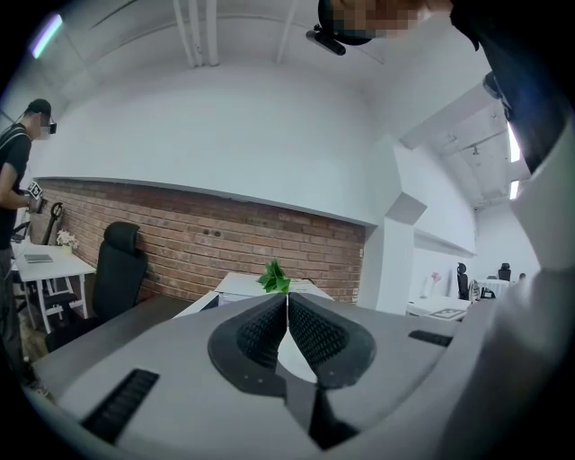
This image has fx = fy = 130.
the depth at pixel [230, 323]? Approx. 6.0cm
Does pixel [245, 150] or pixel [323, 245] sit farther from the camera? Pixel [323, 245]
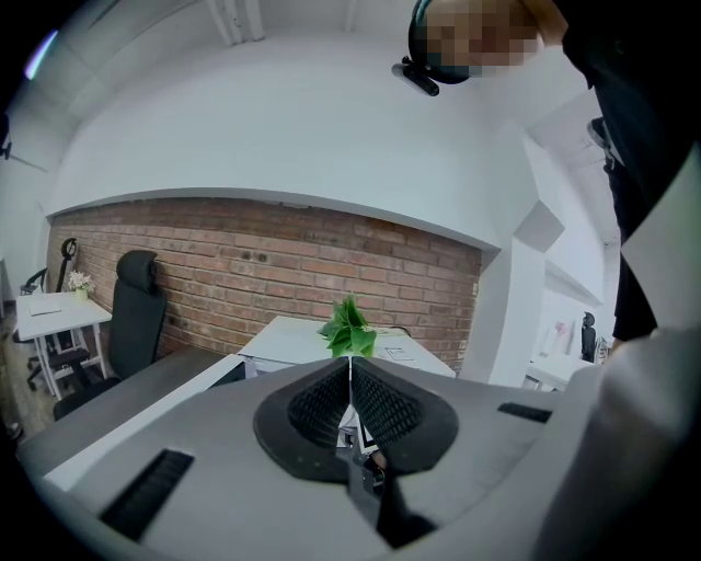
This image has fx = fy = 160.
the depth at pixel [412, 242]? Approx. 69.1cm
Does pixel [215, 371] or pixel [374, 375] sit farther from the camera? Pixel [215, 371]
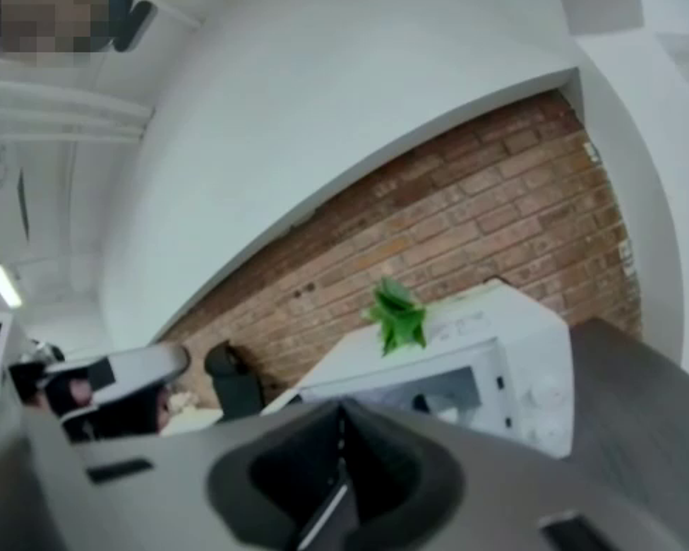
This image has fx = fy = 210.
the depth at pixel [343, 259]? Approx. 70.6cm
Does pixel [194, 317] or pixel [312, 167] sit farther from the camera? Pixel [194, 317]
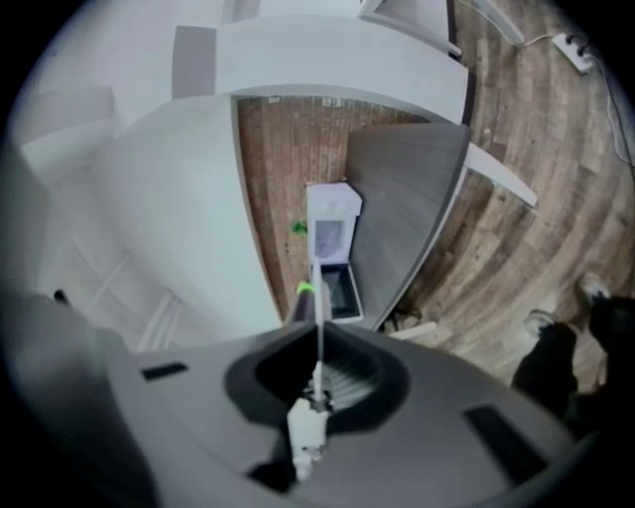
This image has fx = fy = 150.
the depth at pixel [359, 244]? Approx. 73.4cm
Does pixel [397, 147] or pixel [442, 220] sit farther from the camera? Pixel [397, 147]
